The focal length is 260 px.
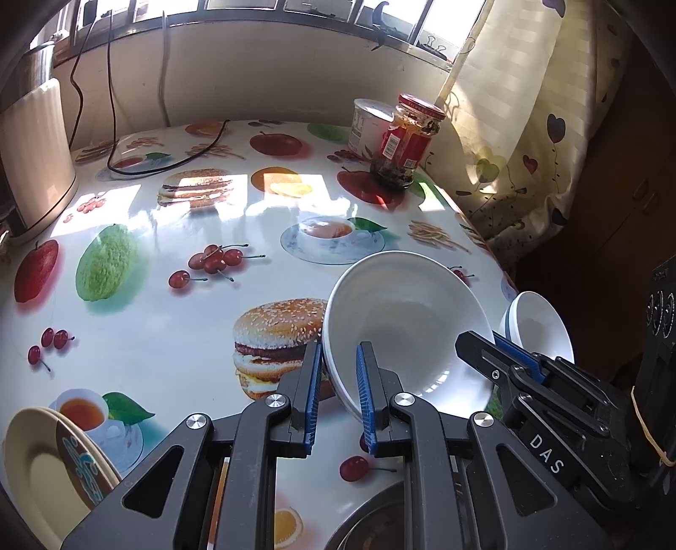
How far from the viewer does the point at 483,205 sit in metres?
0.467

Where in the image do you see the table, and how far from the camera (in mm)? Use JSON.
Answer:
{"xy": [169, 212], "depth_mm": 222}

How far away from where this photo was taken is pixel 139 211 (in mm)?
212

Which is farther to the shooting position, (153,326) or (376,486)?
(153,326)

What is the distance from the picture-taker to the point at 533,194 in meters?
0.458

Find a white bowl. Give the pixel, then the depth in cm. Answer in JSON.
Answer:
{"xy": [406, 322], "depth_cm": 16.1}

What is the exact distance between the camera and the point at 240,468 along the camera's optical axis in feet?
0.159

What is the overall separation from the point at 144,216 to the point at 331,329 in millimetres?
234

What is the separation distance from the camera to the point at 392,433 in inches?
2.62

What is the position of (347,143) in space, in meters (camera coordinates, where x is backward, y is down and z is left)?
(-0.415, -0.250, -0.020)

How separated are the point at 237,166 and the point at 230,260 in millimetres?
160

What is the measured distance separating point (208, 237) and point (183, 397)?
14.4cm

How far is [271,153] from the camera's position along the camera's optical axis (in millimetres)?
332

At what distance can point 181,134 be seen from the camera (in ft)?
1.044

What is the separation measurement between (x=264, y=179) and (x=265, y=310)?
17.9 centimetres

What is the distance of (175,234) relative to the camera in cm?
21.0

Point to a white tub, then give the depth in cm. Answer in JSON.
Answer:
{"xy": [372, 123], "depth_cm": 32.6}

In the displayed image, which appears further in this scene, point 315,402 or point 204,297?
point 204,297

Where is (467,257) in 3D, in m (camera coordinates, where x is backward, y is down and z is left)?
(-0.308, -0.034, -0.172)

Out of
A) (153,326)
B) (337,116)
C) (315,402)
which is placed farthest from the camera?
(337,116)
